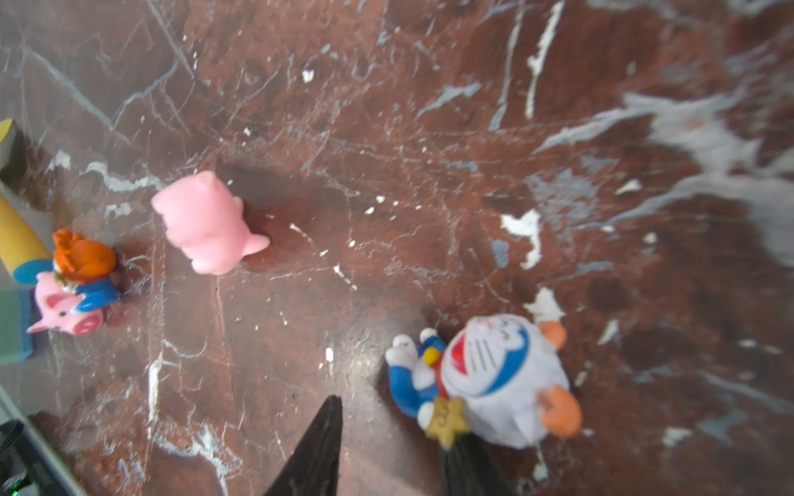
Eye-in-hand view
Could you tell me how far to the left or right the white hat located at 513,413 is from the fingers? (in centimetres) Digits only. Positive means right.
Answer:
+3.0
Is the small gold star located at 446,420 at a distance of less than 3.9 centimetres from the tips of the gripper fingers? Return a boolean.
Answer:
true
